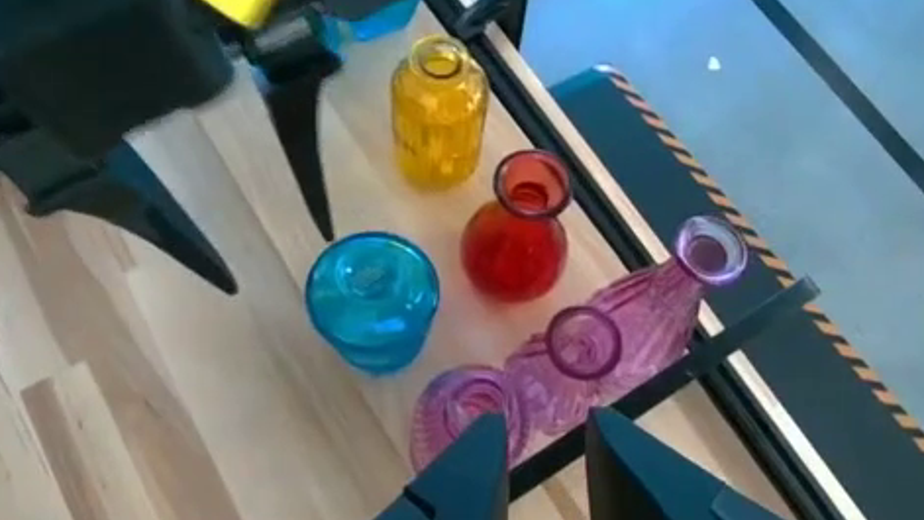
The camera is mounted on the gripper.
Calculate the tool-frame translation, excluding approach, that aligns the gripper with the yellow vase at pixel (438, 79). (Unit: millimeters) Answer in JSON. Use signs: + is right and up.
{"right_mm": -41, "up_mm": 61}
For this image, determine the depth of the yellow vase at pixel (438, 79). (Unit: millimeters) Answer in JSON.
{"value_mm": 370}
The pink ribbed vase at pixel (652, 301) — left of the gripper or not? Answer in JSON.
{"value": false}
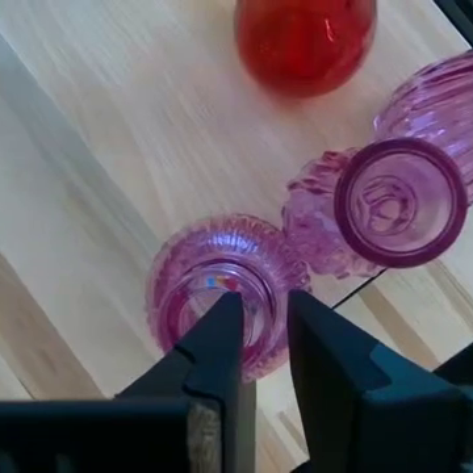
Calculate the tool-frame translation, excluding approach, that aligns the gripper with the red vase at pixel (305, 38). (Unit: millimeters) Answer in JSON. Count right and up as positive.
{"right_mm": 23, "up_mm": 71}
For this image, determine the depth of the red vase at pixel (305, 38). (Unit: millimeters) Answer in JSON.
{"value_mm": 183}
